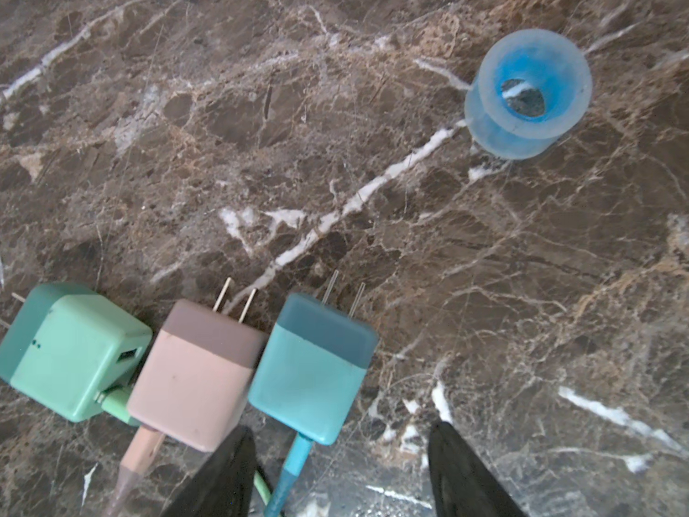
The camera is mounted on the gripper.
Judged from the camera's view, is the sentence 'the teal plug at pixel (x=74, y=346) is not on the gripper's left' false or true?
false
If you stuck a marker halfway between the teal plug and the free pink socket, which side of the marker would the free pink socket be on, left or right?
right
Which of the gripper's sides, right or left, faces the free pink socket from the wrist camera's view?
left
